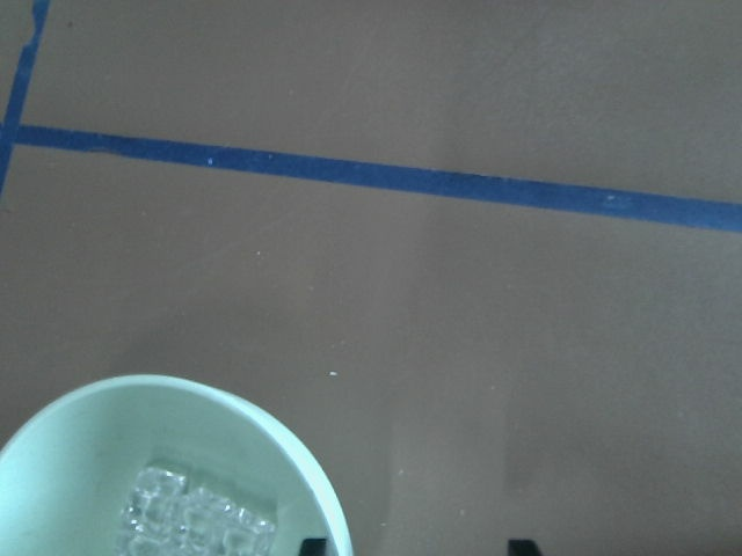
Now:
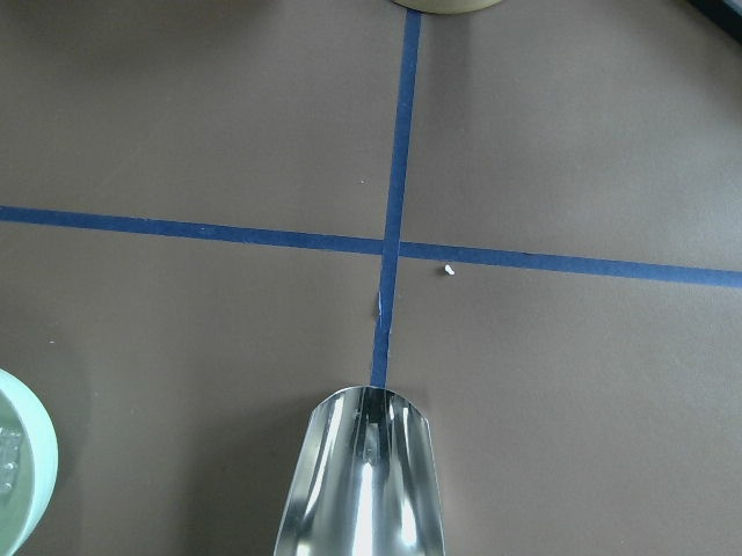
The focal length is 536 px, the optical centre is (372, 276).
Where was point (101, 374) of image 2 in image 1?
[414, 439]
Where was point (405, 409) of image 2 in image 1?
out of view
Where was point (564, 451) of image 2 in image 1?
out of view
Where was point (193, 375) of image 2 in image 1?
[584, 463]
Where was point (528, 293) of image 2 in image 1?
out of view
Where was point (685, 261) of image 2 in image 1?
out of view
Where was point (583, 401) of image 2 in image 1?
out of view
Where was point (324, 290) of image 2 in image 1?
out of view
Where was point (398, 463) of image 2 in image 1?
out of view
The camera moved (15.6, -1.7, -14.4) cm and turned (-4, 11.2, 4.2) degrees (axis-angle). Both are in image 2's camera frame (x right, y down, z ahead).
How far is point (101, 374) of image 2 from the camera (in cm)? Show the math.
In image 1: (414, 439)
Lens distortion: small
With the camera's turn undone = (414, 439) rotated by (4, -11.2, -4.2) degrees = (319, 399)
Shift in x = 319 − 101 = 218 px
Pixels from centre = 319 − 372 = -53 px
Depth = (focal length × move right − pixels from centre × move ahead) / shift = (536 × 15.6 − (-53) × (-14.4)) / 218 = (8361.6 − 763.2) / 218 = 7598.4 / 218 = 34.9 cm
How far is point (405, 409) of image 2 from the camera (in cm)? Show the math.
In image 1: out of view, so can't triangulate
Depth ≈ 33.4 cm
